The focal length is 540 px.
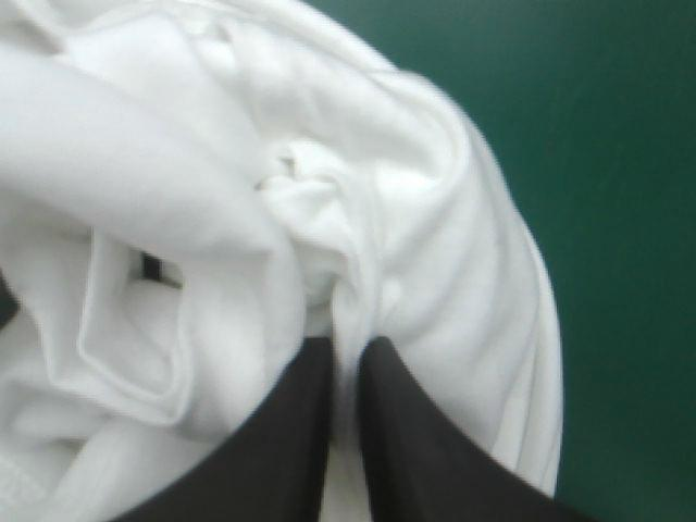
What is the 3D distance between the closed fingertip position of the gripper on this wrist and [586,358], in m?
0.102

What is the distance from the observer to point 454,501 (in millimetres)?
62

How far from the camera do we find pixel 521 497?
6.3 centimetres

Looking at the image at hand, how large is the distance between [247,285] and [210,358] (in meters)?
0.016

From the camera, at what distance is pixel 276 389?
0.091 metres

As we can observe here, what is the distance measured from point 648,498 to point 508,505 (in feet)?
0.583

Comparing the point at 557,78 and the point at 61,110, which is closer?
the point at 61,110

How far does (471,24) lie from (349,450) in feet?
0.400

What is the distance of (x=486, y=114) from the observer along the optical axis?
0.535 feet

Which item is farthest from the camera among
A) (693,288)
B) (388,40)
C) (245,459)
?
(693,288)

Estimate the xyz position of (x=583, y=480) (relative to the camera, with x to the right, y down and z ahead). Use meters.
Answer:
(0.084, 0.086, 0.190)

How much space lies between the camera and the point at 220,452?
2.90 inches

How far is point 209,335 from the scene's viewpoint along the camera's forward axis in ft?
0.357

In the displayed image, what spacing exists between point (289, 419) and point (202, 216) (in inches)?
1.55

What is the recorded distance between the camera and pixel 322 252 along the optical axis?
0.354 feet

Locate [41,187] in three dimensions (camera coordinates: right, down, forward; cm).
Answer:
(-5.2, -0.8, 9.3)

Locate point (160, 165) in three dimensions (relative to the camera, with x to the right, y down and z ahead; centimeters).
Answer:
(-3.2, -1.2, 9.6)

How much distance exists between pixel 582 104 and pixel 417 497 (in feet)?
0.474

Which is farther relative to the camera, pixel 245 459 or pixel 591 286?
pixel 591 286

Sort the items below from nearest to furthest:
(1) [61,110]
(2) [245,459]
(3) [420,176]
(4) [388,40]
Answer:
(2) [245,459]
(1) [61,110]
(3) [420,176]
(4) [388,40]

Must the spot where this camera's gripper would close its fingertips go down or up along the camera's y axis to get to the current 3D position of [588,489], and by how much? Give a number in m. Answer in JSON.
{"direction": "down", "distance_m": 0.058}

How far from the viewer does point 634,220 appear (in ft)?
0.587

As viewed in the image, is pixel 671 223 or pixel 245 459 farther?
pixel 671 223

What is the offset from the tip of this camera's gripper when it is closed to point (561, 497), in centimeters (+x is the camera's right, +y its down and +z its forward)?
(7.4, 6.0, 6.8)

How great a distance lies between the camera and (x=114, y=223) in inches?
3.88

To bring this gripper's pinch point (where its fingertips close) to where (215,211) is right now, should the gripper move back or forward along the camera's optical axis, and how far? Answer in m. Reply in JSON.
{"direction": "back", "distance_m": 0.021}

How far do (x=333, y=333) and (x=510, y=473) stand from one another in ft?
0.170
